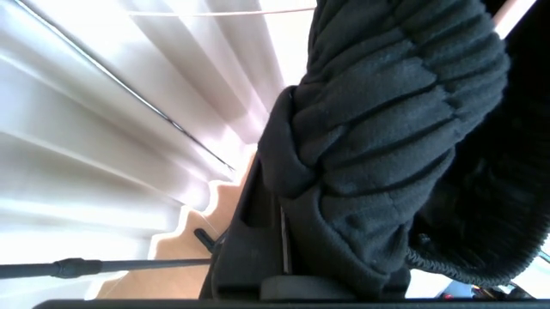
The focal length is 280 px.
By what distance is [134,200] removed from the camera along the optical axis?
0.948 metres

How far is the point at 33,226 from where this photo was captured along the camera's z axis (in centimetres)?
69.4

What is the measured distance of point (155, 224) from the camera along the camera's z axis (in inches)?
45.49

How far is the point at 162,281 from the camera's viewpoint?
1266mm

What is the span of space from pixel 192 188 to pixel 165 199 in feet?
0.375

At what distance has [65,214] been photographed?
29.52 inches

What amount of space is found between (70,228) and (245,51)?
0.732 meters

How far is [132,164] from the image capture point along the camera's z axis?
0.819 m

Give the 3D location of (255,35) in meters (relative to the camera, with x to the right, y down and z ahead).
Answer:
(-0.049, -0.353, 0.821)

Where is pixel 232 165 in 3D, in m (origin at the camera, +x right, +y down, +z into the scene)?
(-0.175, 0.042, 1.230)

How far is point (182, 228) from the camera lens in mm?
1301

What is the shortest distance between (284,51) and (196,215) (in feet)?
2.734

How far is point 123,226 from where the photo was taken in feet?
3.279

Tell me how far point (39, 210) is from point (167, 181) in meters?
0.385

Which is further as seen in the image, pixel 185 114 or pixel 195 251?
pixel 195 251

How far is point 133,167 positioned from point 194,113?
24.2cm

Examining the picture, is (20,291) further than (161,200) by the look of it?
No

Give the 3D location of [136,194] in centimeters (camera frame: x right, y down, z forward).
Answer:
(-45.4, 13.0, 93.2)

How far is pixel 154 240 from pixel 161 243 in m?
0.064

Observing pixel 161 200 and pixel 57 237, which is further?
pixel 161 200

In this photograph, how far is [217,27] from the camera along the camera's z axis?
0.704 meters
